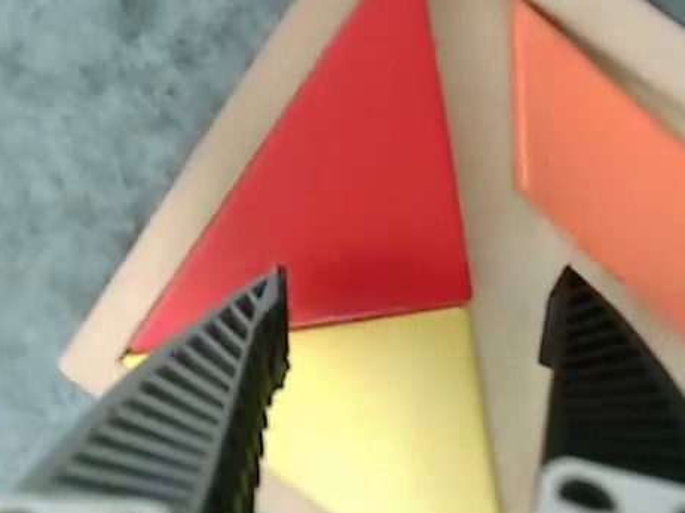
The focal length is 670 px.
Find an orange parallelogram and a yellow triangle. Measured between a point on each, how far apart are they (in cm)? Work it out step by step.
Orange parallelogram: at (617, 183), depth ≈ 11.9 cm
Yellow triangle: at (387, 415), depth ≈ 12.9 cm
Difference across the image ≈ 6.0 cm
Depth difference = 12.9 − 11.9 = 1.0 cm
Distance = √(difference across the image² + depth difference²) = √(6.0² + 1.0²) = 6.1 cm
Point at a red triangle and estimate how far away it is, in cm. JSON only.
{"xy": [336, 176], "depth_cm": 12.3}
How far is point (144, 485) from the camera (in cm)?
7.7
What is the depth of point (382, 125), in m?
0.121
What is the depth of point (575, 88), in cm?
11.8
